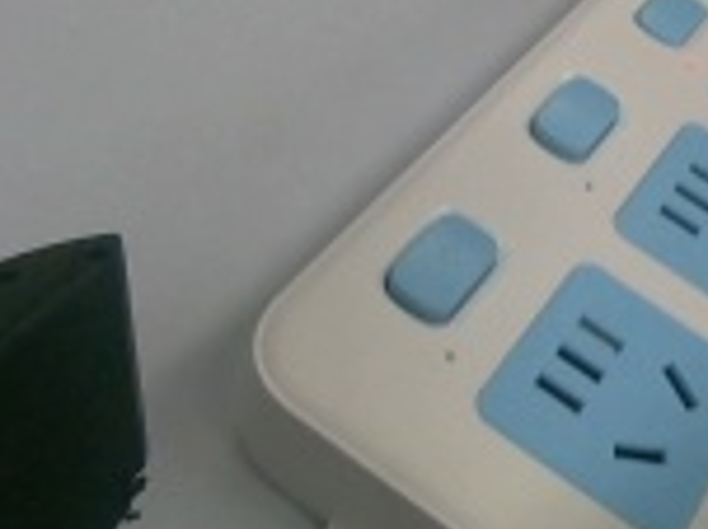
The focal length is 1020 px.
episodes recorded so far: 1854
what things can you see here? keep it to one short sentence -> a white power strip with blue buttons and sockets, and a dark object at the left edge that may be part of the gripper.
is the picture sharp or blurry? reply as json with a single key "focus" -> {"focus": "blurry"}
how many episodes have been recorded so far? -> 1854 episodes
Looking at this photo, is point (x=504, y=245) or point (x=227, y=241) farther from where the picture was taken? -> Point (x=227, y=241)
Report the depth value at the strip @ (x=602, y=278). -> About 16.0 centimetres
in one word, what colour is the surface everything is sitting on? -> grey
